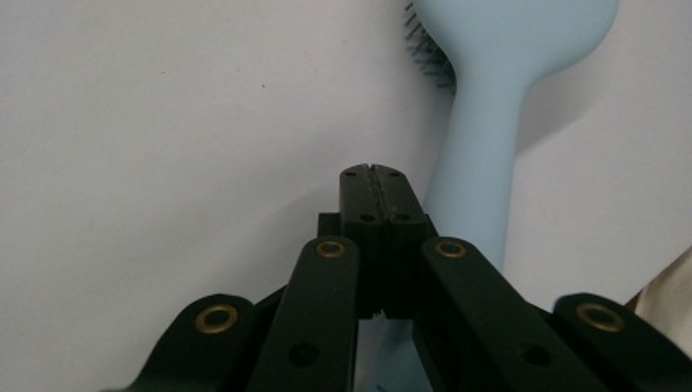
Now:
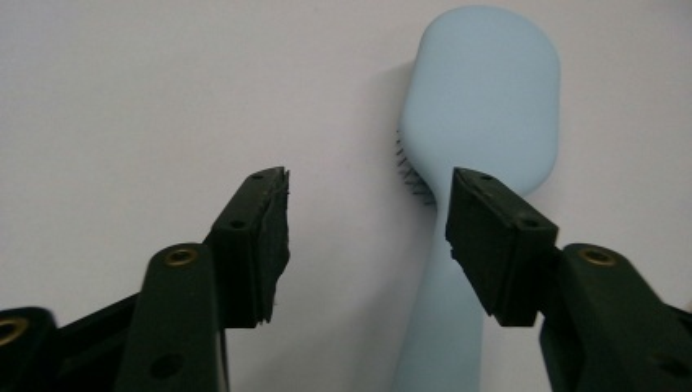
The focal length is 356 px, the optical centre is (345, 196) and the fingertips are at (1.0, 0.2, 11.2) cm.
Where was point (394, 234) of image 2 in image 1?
[400, 121]
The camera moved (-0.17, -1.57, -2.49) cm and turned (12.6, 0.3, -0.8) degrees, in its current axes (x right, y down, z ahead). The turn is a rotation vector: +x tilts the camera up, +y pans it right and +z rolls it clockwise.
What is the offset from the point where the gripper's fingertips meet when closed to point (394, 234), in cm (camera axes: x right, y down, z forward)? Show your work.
Same point in image 1: (400, 121)
Lens distortion: small
Without the rotation = (400, 121) rotated by (-12.6, -0.3, 0.8) degrees = (397, 201)
Disparity in y = 201 - 234 = -33 px
Pixels from centre = 201 - 196 = 5 px
Depth = (focal length · move down - pixels from centre · move ahead) / disparity = (356 · (-1.57) - 5 · (-2.49)) / (-33) = (-558.92 - (-12.45)) / (-33) = -546.47 / (-33) = 16.6 cm
Right of the camera = (x - centre x) · depth / focal length = (394 - 345) · 16.6 / 356 = 2.3 cm
Down from the camera = (y - centre y) · depth / focal length = (234 - 196) · 16.6 / 356 = 1.8 cm
From the fingertips = (right, down, depth) - fingertips = (2.3, 1.8, 16.6) - (1.0, 0.2, 11.2) = (1.3, 1.6, 5.4) cm
Between the fingers? no
